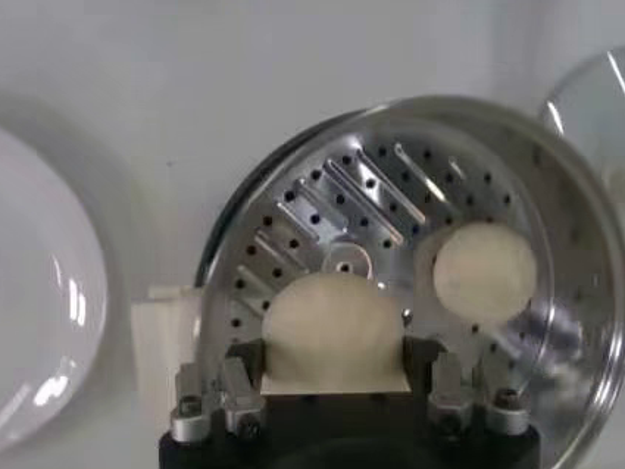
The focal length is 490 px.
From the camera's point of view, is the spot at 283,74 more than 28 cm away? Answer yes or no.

Yes.

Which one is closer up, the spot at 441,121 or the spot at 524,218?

spot at 441,121

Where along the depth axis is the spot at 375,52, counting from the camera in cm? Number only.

48.4

